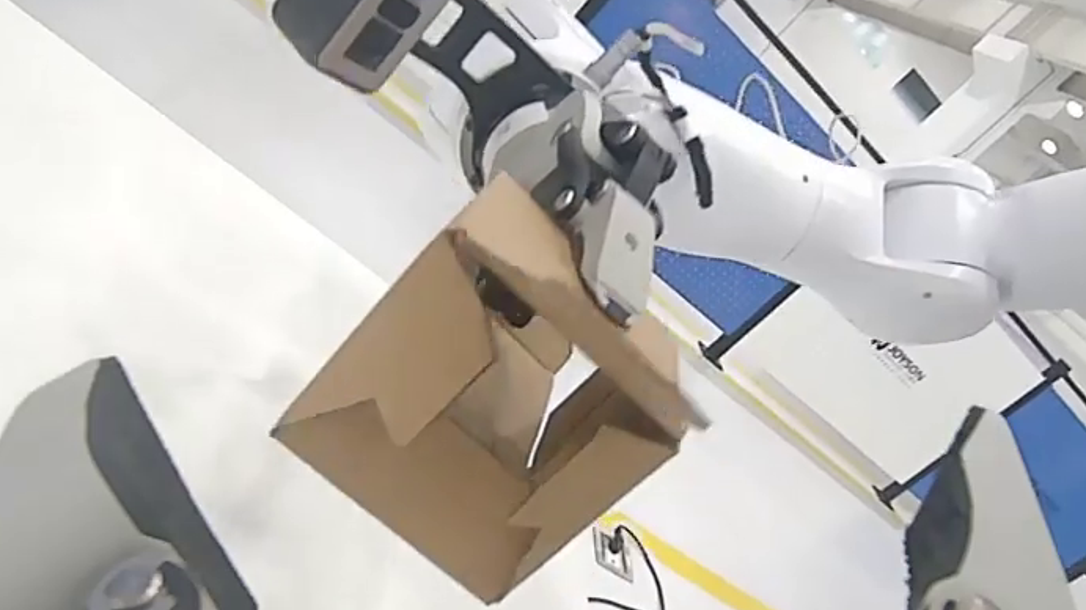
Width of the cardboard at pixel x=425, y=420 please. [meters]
Around 0.079 m across.
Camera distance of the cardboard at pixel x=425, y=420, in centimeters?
18.5 cm from the camera.
